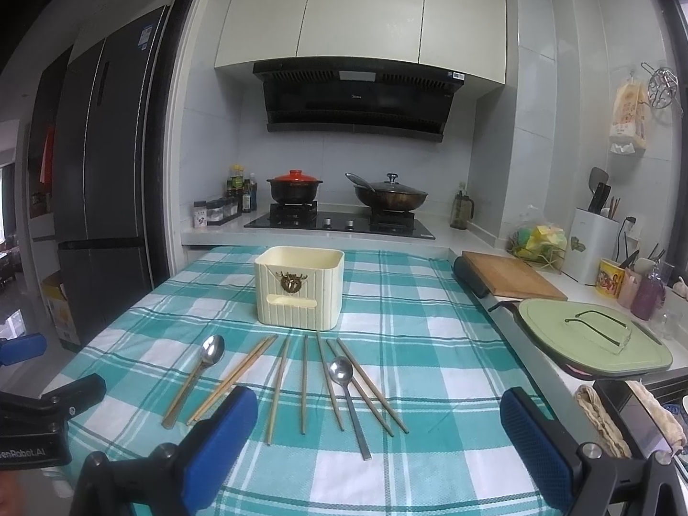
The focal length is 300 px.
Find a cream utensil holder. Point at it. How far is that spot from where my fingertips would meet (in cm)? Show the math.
Where the fingertips would meet: pixel (380, 381), depth ≈ 12.9 cm
Cream utensil holder: pixel (299, 283), depth ≈ 50.9 cm
Forward = object depth - fingertip depth = 50.9 - 12.9 = 38.0 cm
Right of the fingertips ≈ -14.0 cm
Down from the fingertips ≈ -6.6 cm
Total distance = sqrt(forward^2 + right^2 + down^2) = sqrt(38.0^2 + (-14.0)^2 + (-6.6)^2) = 41.0 cm
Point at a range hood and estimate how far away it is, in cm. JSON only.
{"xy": [365, 95], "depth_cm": 111.2}
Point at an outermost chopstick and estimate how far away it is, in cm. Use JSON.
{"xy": [376, 391], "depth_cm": 41.0}
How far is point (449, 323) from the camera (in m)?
0.63
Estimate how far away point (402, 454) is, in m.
0.31
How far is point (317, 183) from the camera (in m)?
1.20
